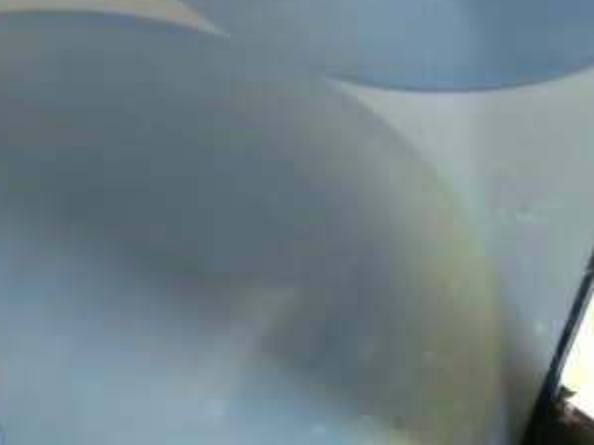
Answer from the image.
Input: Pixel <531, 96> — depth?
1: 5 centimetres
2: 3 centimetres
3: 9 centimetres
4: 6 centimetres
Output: 4
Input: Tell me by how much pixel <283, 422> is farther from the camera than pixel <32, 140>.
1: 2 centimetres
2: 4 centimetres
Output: 1
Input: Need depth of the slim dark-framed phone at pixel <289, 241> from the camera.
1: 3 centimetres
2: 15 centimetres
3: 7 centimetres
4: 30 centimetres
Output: 3
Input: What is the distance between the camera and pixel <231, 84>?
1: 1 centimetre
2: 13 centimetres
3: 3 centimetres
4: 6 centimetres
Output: 4
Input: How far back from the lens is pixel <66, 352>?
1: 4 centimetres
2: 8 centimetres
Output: 2
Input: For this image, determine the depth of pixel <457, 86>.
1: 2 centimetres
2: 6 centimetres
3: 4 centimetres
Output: 2
